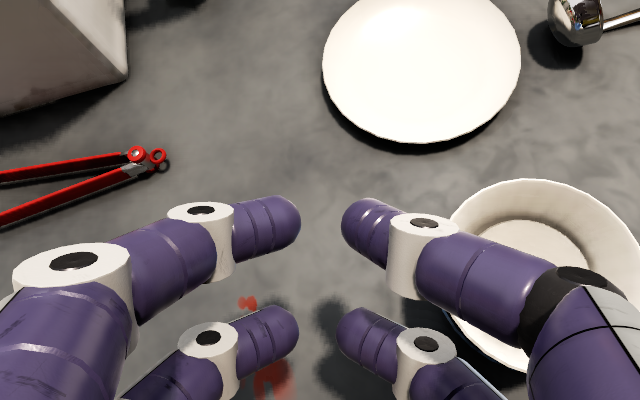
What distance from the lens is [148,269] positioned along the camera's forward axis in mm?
121

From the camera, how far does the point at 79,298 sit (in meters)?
0.09

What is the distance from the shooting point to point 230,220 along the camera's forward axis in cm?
15.7

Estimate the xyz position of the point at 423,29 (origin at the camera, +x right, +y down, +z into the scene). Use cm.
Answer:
(10.0, -16.5, 38.8)

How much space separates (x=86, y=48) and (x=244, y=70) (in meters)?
0.15

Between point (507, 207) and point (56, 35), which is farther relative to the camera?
point (56, 35)

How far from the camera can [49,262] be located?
0.360 ft

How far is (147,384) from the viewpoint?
148mm

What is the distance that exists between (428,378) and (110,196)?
0.34m

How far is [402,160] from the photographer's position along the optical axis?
13.86 inches

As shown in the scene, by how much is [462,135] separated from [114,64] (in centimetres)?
34.6

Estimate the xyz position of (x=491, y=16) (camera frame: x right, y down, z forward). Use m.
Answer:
(0.158, -0.169, 0.370)

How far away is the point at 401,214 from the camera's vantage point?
0.16 m

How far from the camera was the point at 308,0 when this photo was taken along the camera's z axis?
1.393 feet

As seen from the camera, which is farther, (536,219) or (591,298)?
(536,219)

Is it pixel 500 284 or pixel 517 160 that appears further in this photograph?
pixel 517 160

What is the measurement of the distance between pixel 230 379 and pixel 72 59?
360mm

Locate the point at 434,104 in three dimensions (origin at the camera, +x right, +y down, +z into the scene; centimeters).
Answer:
(10.3, -8.6, 36.1)

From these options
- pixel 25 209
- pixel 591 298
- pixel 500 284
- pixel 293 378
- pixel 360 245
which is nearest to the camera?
pixel 591 298

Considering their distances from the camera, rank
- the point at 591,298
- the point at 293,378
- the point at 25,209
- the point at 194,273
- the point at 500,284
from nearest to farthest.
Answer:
1. the point at 591,298
2. the point at 500,284
3. the point at 194,273
4. the point at 293,378
5. the point at 25,209

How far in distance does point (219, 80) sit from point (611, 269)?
14.33 inches

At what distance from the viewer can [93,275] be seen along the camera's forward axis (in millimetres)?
103

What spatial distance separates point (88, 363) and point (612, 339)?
10.5 cm
